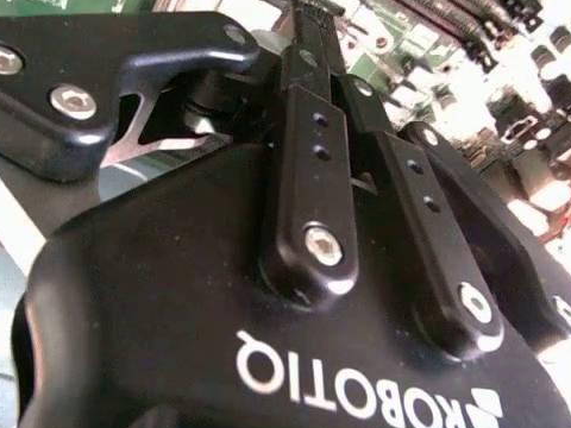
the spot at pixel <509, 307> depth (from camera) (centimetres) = 9
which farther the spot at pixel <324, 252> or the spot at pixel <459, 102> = spot at pixel <459, 102>
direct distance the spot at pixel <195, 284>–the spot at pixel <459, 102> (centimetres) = 19
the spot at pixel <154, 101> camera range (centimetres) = 9
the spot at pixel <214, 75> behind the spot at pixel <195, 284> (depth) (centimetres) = 4
